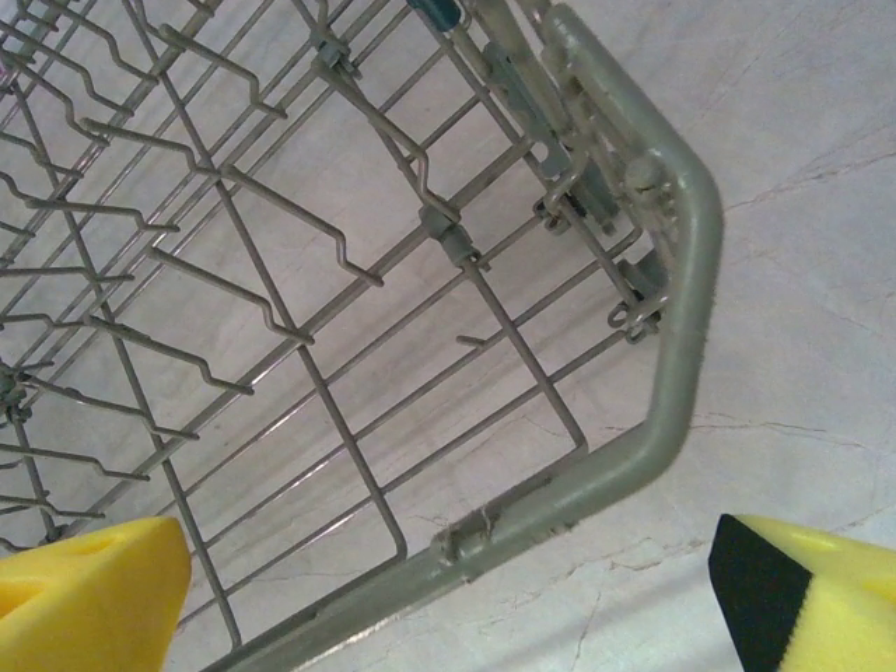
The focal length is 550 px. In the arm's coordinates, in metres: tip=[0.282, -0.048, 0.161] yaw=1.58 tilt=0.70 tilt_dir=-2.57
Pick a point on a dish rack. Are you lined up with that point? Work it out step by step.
Dish rack: at (157, 122)
Spot straight below the gripper: (596, 459)
Offset right in the picture ~ -0.275 m
Offset up in the picture ~ 0.212 m
Picture right, in the arm's axes = (cos(yaw), sin(yaw)) = (cos(1.58), sin(1.58)) = (-0.009, 1.000)
Picture up, in the arm's axes = (-sin(yaw), cos(yaw)) = (-1.000, -0.009)
Move = offset right * picture right + offset up * picture up = -0.275 * (-0.009, 1.000) + 0.212 * (-1.000, -0.009) = (-0.210, -0.277) m
Goal = tip + move = (0.282, -0.048) + (-0.210, -0.277) = (0.072, -0.325) m
Length of the move = sqrt((-0.210)**2 + (-0.277)**2) = 0.348 m
Lined up (within 0.02 m)? 0.348 >= 0.02, so no
